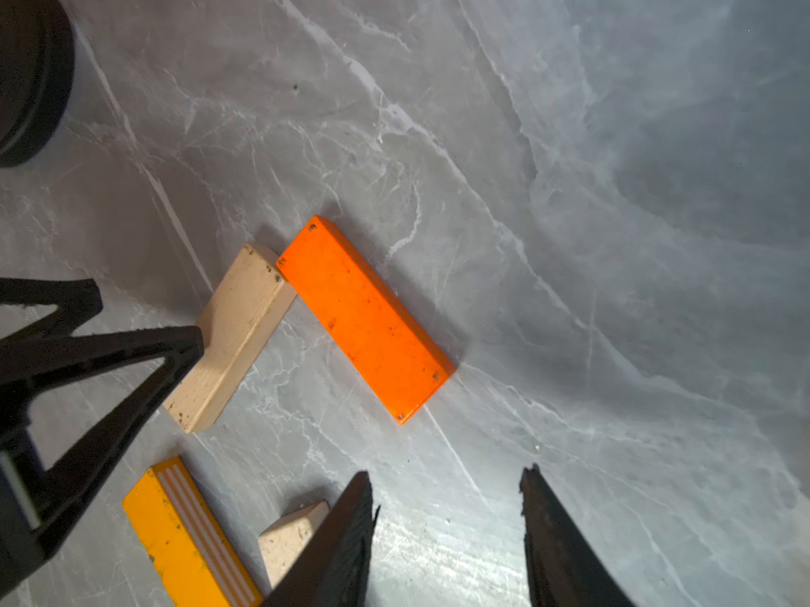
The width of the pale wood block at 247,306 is 3.4 centimetres.
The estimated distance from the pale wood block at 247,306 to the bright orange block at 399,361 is 8.0 centimetres.
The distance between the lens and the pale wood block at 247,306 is 16.1 centimetres.
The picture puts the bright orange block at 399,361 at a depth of 14.0 centimetres.
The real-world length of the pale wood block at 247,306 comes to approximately 9.0 centimetres.
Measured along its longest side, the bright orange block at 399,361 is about 9.0 centimetres.
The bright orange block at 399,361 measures 3.2 centimetres across.
